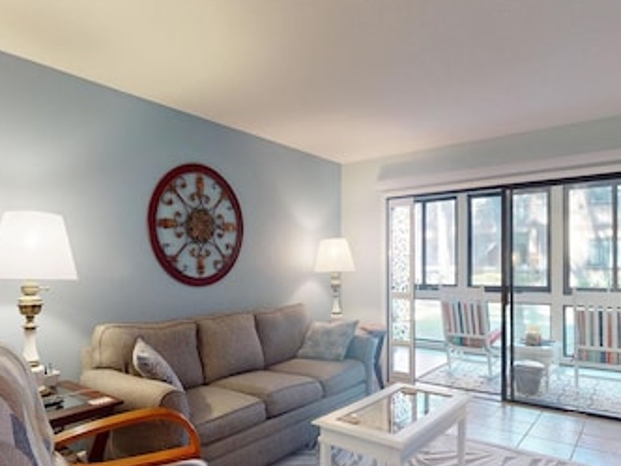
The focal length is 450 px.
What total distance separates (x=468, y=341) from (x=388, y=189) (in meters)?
1.85

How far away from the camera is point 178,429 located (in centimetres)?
211

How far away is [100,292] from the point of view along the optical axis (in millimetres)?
2736

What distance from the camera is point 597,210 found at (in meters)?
4.75

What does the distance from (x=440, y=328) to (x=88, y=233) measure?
448 centimetres

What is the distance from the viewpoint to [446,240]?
18.2ft

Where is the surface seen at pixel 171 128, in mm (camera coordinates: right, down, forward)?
(-1032, -751, 3250)

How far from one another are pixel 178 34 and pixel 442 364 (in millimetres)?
4602

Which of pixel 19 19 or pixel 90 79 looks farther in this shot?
pixel 90 79

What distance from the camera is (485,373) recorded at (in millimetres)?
5020

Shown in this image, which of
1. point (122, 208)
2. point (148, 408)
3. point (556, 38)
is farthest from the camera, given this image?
point (122, 208)

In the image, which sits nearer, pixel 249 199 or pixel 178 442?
pixel 178 442

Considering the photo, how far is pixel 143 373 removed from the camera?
2284 millimetres

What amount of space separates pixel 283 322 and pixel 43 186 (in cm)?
205

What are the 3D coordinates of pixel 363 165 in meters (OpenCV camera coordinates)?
(0.54, -0.70, 4.98)

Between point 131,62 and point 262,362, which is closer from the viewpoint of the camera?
point 131,62

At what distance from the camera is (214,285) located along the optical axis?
353cm

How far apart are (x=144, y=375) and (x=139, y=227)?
43.9 inches

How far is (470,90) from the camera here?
3121 millimetres

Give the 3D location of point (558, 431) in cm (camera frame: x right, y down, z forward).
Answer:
(182, 149, 344)

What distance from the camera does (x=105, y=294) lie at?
2.77 m

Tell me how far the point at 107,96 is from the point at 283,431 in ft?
7.87

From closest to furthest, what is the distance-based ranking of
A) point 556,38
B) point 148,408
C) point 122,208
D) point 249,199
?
point 148,408 → point 556,38 → point 122,208 → point 249,199
